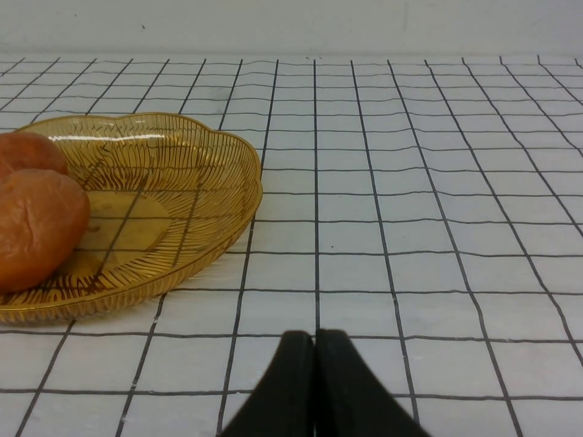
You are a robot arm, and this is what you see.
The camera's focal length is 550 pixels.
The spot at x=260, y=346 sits 12.0 in from the camera.
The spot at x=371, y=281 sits 13.8 in from the camera.
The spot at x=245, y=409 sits 3.3 in from the camera.
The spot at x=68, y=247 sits 13.3 in from the camera.
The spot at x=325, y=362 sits 3.8 in from the camera.
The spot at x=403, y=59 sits 28.0 in from the camera.
